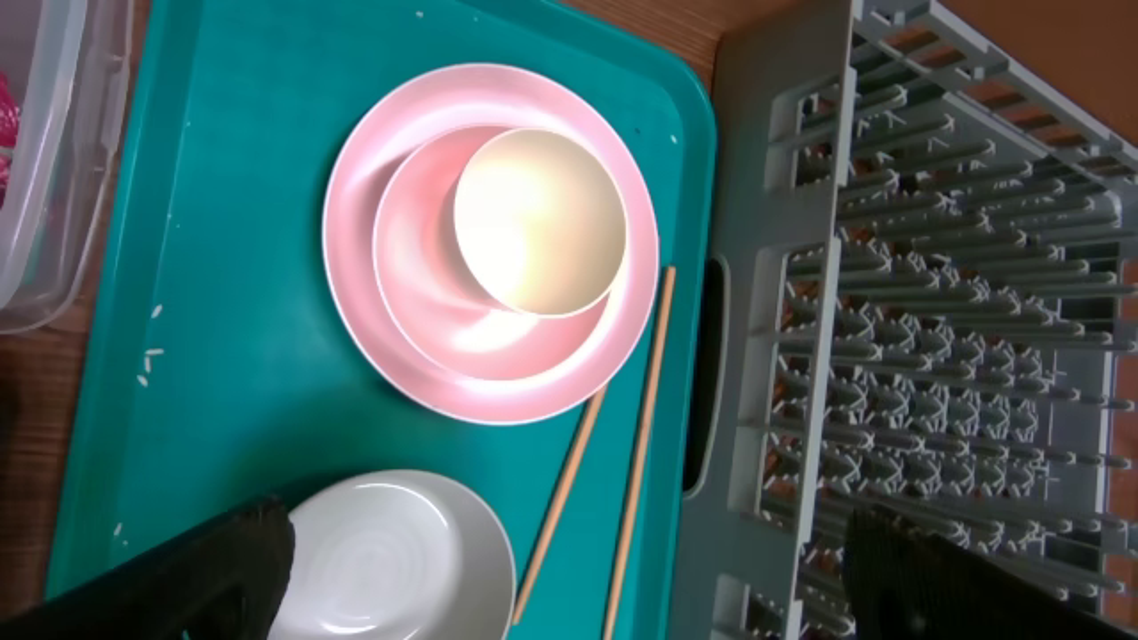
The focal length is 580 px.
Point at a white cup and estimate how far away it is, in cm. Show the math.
Location: (539, 205)
Edges: (540, 130), (540, 315)
Size in pixels = 315 − 130 = 185 px
Real size ≈ 7.3 cm
Distance = focal length × real size / size in pixels = 580 × 7.3 / 185 = 22.9 cm
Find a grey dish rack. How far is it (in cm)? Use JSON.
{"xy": [921, 233], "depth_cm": 42.6}
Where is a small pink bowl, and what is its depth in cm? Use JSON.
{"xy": [491, 344], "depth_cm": 30.2}
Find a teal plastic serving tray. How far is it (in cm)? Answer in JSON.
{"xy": [262, 415], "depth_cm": 26.3}
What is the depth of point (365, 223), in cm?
27.1
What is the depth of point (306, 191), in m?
0.272
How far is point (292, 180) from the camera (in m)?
0.270
